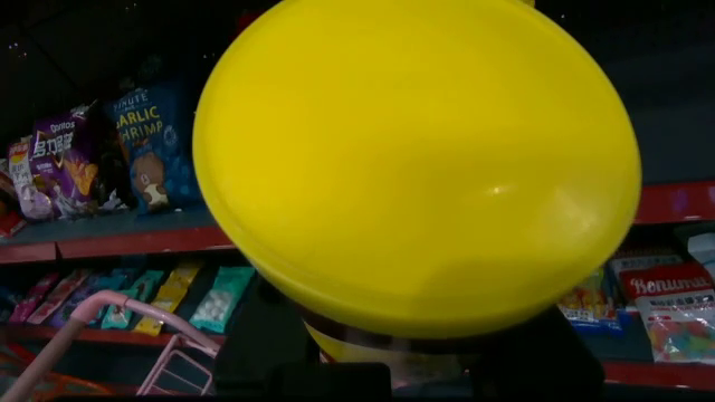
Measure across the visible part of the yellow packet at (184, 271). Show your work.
Real size: about 9.1 cm
Opposite edges: (176, 285), (193, 259)
Size in the image = sqrt((193 - 176)^2 + (285 - 259)^2) = 31 px
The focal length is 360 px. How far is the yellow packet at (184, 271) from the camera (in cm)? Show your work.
Distance = focal length * real size / size in the image = 360 * 9.1 / 31 = 105.7 cm
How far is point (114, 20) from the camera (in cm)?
70.5
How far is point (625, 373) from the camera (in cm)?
62.3
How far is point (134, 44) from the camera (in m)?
0.735
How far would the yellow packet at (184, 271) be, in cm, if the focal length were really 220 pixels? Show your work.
Distance = focal length * real size / size in the image = 220 * 9.1 / 31 = 64.6 cm
